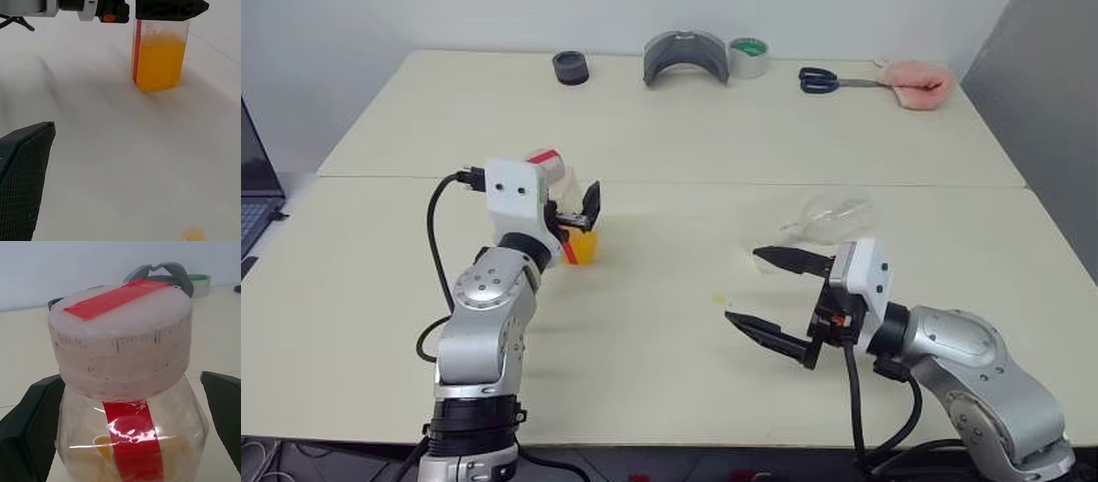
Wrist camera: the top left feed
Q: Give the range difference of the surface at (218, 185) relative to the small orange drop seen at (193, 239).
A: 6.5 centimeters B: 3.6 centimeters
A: B: 3.6 centimeters
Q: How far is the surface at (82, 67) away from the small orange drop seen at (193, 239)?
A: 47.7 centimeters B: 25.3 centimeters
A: B: 25.3 centimeters
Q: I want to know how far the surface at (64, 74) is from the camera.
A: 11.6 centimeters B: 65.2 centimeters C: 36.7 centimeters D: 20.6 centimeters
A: C: 36.7 centimeters
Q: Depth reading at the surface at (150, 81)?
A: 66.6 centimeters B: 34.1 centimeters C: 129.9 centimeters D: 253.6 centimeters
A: B: 34.1 centimeters
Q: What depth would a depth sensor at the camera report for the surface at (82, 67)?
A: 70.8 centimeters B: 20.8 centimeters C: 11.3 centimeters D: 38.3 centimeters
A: D: 38.3 centimeters
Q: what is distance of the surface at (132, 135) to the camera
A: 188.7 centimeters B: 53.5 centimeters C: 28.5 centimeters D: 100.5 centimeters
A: C: 28.5 centimeters
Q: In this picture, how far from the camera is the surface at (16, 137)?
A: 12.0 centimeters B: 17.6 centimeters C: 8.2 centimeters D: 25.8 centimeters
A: C: 8.2 centimeters
